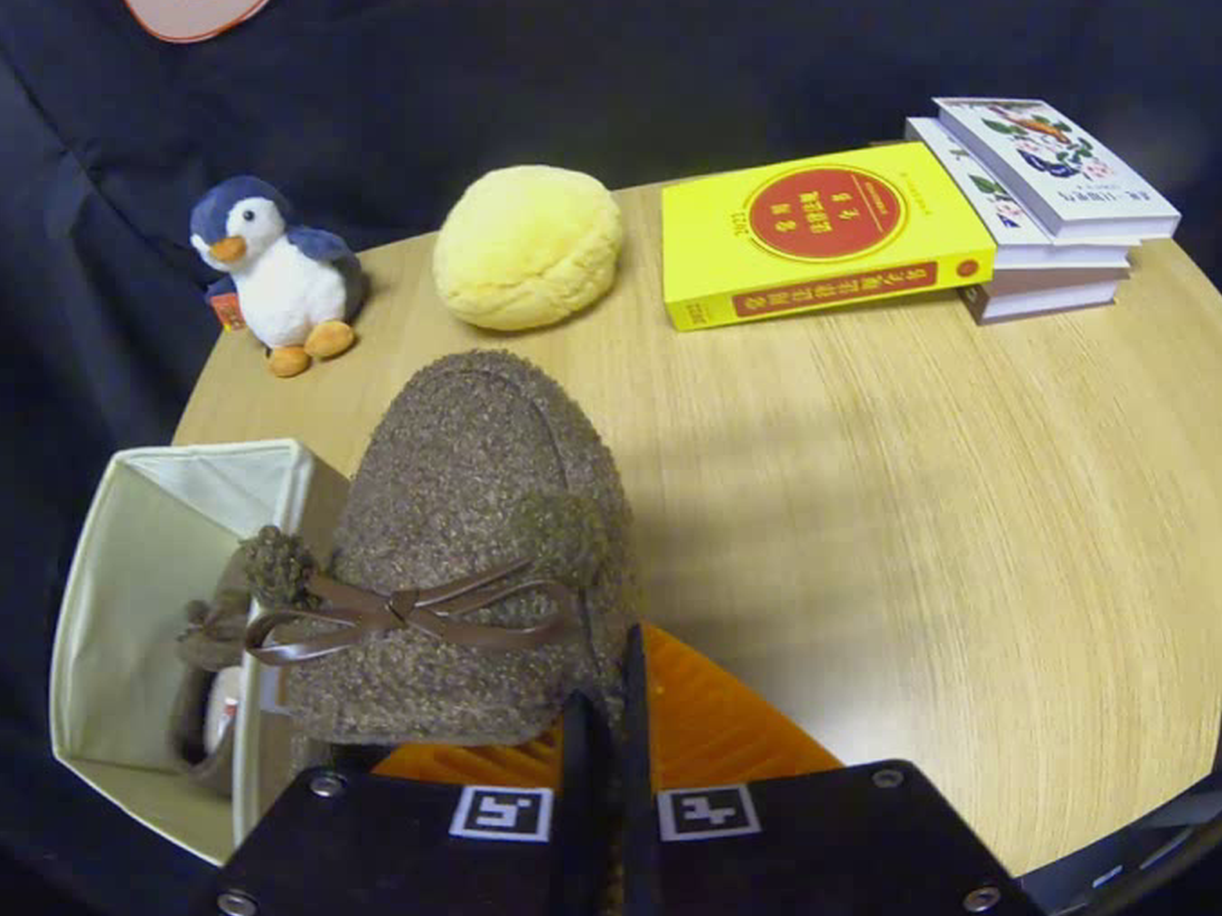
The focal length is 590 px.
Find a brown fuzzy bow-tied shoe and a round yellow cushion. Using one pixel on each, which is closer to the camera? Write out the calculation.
Brown fuzzy bow-tied shoe: pixel (452, 624), depth ≈ 10.8 cm
Round yellow cushion: pixel (532, 235), depth ≈ 43.8 cm
Compare the depths: 10.8 < 43.8
Closer to the camera: brown fuzzy bow-tied shoe
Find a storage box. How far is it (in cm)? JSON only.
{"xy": [187, 497], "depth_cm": 33.2}
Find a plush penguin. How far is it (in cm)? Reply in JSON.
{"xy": [291, 266], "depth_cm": 49.7}
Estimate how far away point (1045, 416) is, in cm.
34.2
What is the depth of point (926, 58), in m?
0.48
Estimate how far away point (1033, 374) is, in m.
0.36
